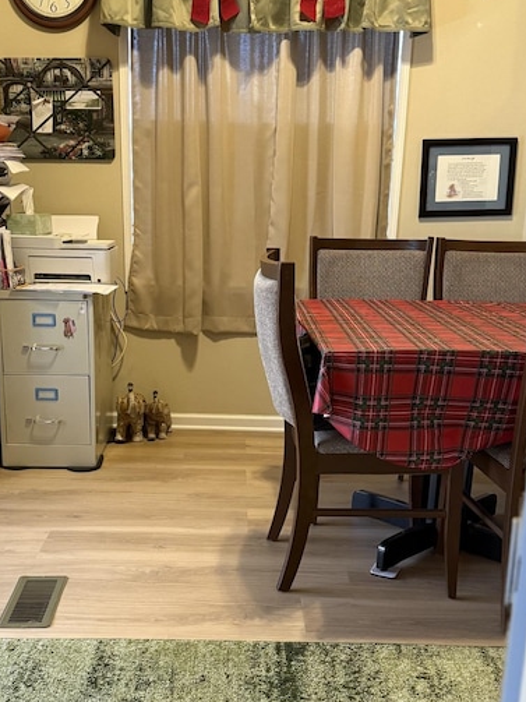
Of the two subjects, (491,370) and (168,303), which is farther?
(168,303)

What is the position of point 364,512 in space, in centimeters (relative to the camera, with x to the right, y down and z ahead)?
(30, 49, 247)

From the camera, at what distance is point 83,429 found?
3488mm

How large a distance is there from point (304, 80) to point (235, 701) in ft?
9.17

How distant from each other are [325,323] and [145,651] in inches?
44.3

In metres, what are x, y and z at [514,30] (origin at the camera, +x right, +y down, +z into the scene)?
(1.10, -1.41, 3.85)

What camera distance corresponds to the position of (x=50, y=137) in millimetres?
3842

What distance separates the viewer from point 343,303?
10.1 ft

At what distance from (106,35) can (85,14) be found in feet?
0.40

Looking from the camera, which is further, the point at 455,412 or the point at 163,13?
the point at 163,13

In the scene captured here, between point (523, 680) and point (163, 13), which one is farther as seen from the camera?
point (163, 13)

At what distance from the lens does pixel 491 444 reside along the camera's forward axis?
2.33m

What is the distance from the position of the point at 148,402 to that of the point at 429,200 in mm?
1630

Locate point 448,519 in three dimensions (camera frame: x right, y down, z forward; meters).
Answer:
(0.56, 0.51, 2.48)

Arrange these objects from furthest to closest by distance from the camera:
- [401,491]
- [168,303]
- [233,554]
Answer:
[168,303]
[401,491]
[233,554]

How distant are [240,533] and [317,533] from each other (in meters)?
0.28

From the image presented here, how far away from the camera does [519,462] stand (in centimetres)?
228

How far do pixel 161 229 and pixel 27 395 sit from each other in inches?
40.4

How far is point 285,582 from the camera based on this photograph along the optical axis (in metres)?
2.49

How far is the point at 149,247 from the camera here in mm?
3941

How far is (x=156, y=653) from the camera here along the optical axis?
2.13 metres

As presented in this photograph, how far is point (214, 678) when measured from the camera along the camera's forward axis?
80.1 inches

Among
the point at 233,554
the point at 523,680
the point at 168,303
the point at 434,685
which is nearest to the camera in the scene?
the point at 523,680
